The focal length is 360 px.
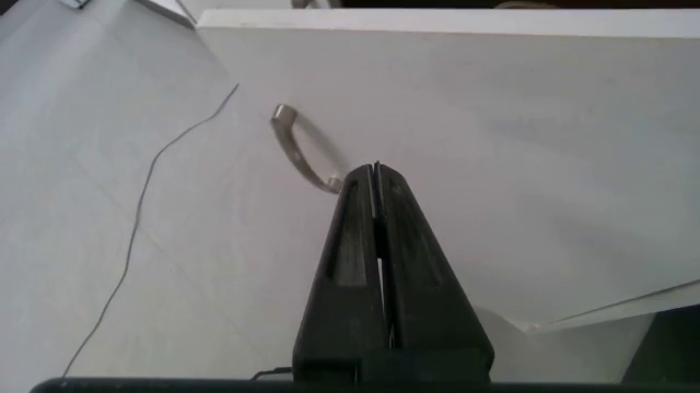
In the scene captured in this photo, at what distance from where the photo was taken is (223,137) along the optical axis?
3.728 ft

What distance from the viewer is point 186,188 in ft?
3.624

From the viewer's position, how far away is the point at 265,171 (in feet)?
3.371

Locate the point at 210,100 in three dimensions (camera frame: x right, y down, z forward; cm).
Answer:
(-46.9, -32.2, 121.7)

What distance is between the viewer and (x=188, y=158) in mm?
1150

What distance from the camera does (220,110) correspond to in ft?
3.891

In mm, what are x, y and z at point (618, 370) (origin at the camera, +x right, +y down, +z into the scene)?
(525, 342, 689)

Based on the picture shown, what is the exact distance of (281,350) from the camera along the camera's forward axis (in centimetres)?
82.9

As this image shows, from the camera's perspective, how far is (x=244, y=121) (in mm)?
1132

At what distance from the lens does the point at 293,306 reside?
33.45 inches

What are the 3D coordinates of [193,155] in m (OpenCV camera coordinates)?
(-0.499, -0.128, 1.150)

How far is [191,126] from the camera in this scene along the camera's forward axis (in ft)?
3.947
